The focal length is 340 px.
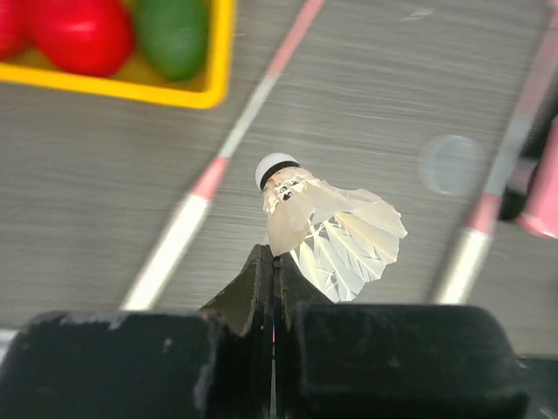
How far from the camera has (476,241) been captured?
0.386 meters

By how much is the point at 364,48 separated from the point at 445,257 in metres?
0.253

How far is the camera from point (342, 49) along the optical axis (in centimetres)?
35.0

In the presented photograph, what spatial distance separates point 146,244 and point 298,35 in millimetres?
261

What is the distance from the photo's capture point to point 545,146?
1.247 feet

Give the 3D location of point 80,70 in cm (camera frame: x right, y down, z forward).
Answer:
(-15.9, -11.2, 27.0)

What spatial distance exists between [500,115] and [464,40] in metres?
0.094

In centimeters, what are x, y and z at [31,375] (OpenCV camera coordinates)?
(-2.2, 1.5, 3.0)

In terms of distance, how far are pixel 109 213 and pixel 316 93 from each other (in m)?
0.242

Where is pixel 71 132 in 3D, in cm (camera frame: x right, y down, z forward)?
(-19.9, -7.5, 32.3)

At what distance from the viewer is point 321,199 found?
16.6 centimetres

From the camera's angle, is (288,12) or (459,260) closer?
(288,12)

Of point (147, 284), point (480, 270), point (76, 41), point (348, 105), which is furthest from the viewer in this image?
point (480, 270)

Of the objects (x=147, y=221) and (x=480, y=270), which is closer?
(x=147, y=221)

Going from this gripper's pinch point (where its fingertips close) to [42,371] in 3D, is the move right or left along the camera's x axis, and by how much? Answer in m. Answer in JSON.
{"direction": "left", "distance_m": 0.018}

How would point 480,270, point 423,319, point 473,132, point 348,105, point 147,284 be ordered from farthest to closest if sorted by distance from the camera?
point 480,270, point 473,132, point 348,105, point 147,284, point 423,319

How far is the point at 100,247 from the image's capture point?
0.343 metres

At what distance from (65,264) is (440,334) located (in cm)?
38.7

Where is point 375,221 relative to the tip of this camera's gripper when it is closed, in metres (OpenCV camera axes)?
(0.048, -0.014, 0.013)

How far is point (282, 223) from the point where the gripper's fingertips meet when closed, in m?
0.017

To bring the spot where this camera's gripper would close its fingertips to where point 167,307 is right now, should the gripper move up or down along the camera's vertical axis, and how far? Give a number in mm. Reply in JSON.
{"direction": "down", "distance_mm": 84}

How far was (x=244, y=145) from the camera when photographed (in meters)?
0.350

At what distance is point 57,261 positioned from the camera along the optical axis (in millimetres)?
339

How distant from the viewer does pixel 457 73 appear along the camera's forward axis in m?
0.373

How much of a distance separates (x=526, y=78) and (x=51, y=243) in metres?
0.541

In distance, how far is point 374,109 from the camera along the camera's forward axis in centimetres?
36.5
